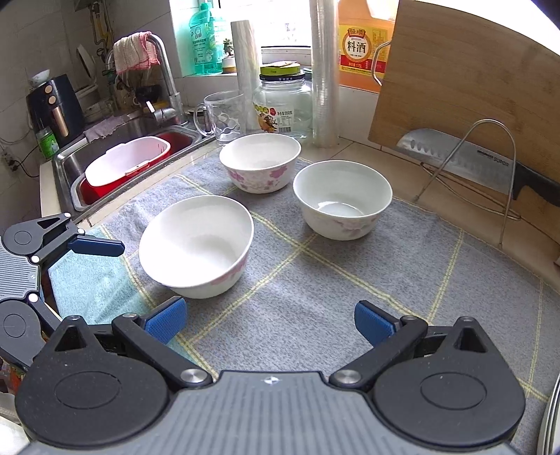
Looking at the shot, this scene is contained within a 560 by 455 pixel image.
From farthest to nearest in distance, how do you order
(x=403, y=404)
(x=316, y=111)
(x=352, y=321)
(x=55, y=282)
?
(x=316, y=111) → (x=55, y=282) → (x=352, y=321) → (x=403, y=404)

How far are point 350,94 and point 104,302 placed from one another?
1.623 feet

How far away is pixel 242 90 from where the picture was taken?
18.15 inches

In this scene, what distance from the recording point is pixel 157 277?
0.678 feet

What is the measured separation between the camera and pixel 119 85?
0.829 metres

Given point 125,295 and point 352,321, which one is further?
point 125,295

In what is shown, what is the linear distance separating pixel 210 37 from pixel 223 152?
0.509m

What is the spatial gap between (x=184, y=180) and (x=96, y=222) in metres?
0.165

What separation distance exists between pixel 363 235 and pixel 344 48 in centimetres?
34.5

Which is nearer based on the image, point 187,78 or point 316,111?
point 316,111

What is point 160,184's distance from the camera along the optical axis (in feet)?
1.288

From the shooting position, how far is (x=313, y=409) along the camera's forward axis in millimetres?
44

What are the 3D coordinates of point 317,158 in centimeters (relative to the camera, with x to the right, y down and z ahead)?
(7.9, -13.7, 41.9)

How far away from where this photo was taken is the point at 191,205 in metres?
0.264

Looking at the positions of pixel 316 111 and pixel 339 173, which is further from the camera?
pixel 316 111

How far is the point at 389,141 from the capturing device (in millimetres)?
319

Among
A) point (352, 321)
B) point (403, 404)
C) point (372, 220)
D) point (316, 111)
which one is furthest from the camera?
point (316, 111)

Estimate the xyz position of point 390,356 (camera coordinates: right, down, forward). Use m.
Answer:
(0.033, 0.032, 0.061)

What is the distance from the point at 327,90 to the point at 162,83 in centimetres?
70.9

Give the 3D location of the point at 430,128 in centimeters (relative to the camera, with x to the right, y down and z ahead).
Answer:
(21.0, -14.6, 27.1)

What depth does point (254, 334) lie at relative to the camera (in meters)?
0.214

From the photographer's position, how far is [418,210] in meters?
0.305

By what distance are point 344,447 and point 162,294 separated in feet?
0.804
